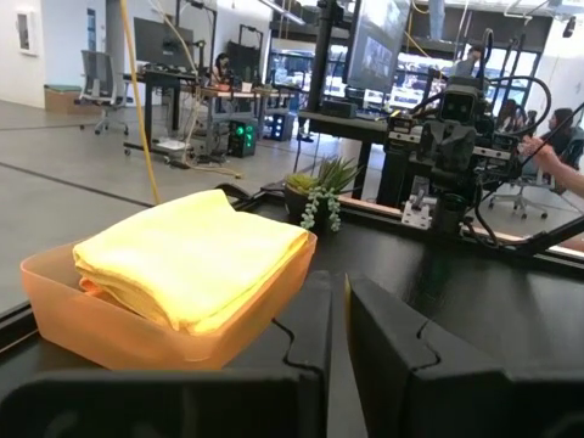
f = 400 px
which one is more distant point (x=142, y=365) or point (x=51, y=206)
Answer in JSON. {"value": "point (x=51, y=206)"}
If I'm looking through this camera, how far away is point (x=420, y=280), in meters? Answer in JSON. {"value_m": 0.555}
Give an estimate of the distance between point (x=288, y=226) and point (x=142, y=365). (in meters) Answer in JSON. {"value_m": 0.200}
Is point (x=288, y=226) further back in the scene than point (x=544, y=55)? Answer in JSON. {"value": false}
I'd like the distance from the camera to point (x=425, y=211). (in meters) Answer in JSON. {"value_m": 0.755}
How far is point (x=51, y=206) from point (x=425, y=211), in meters? Answer in JSON. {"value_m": 2.789}
Let me know the depth of point (x=205, y=111). (in meters) Answer in JSON. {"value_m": 4.776}
I'm wondering how far point (x=544, y=55) is from point (x=420, y=280). (in meters) Answer in JSON. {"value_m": 5.526}
